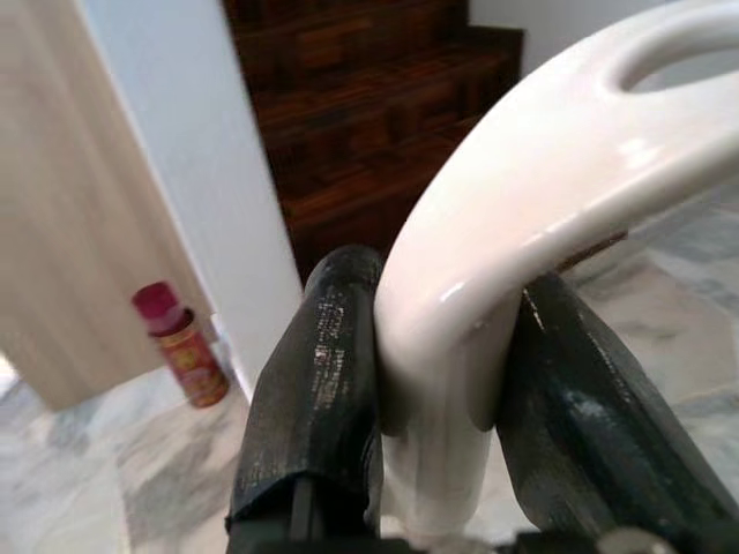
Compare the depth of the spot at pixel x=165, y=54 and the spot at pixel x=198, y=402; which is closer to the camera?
the spot at pixel x=165, y=54
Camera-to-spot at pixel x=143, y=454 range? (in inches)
40.6 inches
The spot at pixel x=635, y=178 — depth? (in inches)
3.0 inches
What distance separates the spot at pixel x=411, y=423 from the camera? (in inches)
2.8 inches
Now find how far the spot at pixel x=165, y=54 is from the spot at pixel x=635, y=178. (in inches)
23.6 inches
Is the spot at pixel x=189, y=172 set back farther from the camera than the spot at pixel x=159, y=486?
no
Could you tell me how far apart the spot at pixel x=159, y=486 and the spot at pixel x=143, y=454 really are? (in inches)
4.1 inches
